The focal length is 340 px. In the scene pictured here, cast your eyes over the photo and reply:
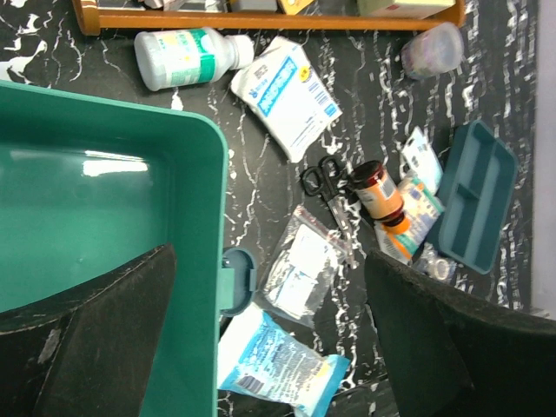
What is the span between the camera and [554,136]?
27.36 inches

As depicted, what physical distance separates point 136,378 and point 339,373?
0.348 m

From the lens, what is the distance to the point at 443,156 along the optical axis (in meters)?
0.526

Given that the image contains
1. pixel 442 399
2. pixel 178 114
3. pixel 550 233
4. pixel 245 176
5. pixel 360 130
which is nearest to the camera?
pixel 442 399

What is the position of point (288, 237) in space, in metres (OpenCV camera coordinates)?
(0.019, 0.030, 0.384)

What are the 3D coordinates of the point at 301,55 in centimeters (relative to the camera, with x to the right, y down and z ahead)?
(3.2, -16.8, 36.5)

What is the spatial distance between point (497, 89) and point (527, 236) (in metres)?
0.301

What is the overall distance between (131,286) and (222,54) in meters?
0.249

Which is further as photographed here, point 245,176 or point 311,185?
point 311,185

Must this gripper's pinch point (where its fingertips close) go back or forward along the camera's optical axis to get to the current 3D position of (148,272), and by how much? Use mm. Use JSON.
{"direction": "back", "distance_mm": 30}

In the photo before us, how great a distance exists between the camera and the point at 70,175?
0.276m

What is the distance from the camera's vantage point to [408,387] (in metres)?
0.099

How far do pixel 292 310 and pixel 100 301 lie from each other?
0.303 meters

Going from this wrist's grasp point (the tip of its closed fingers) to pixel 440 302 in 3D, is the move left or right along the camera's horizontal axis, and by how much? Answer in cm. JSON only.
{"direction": "right", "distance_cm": 4.4}

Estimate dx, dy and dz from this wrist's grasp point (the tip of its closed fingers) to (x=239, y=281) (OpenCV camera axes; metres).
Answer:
(-0.022, 0.032, 0.098)

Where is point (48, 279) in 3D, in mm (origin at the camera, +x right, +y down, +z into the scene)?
(-180, 55, 272)

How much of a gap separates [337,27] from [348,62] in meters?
0.052

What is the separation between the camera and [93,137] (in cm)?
26.9

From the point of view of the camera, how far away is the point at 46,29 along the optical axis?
26.5 cm

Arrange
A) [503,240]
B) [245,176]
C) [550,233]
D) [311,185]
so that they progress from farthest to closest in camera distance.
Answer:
[550,233], [503,240], [311,185], [245,176]

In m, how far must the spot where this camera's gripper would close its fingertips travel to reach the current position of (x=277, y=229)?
0.231

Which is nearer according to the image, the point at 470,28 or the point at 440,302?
the point at 440,302

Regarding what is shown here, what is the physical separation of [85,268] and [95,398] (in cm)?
23.1

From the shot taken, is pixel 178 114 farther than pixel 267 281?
No

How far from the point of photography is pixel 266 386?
1.172ft

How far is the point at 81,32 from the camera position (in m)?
0.277

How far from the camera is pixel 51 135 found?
0.258 meters
